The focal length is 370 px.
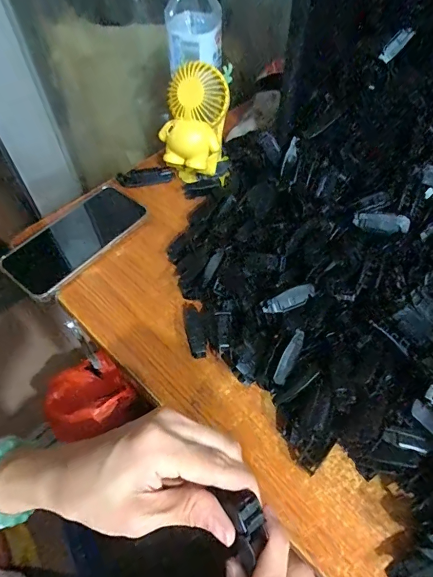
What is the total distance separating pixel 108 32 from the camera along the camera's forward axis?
66.0 centimetres

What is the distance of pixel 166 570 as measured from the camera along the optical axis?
41.9 centimetres

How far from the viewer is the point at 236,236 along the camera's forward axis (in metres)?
0.393

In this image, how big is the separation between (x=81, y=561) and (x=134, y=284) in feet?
1.050

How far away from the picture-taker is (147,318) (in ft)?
1.289

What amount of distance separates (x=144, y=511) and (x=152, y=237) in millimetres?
315

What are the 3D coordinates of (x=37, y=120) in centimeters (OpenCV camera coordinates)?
(-26.5, -24.9, 55.6)

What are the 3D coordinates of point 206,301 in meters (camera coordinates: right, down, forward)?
(-0.011, 0.013, 0.377)

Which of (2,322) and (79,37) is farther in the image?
(2,322)

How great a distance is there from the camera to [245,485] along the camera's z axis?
0.207m

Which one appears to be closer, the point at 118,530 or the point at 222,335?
the point at 118,530

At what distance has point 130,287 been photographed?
41.3 centimetres

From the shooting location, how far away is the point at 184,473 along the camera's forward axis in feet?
0.661

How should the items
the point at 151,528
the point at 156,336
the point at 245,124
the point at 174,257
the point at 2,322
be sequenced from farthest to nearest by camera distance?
the point at 2,322
the point at 245,124
the point at 174,257
the point at 156,336
the point at 151,528

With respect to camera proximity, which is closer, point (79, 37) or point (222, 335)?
point (222, 335)

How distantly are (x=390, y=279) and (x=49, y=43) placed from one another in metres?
0.486

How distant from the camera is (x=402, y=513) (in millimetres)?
287

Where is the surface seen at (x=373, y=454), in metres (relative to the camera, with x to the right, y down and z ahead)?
(0.128, 0.135, 0.305)

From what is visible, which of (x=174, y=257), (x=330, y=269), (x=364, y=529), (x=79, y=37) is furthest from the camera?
(x=79, y=37)

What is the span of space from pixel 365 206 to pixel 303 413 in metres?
0.217

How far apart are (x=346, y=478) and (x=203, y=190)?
35.9 centimetres

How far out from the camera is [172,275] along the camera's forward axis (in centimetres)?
42.0

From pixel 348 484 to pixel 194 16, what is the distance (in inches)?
21.07
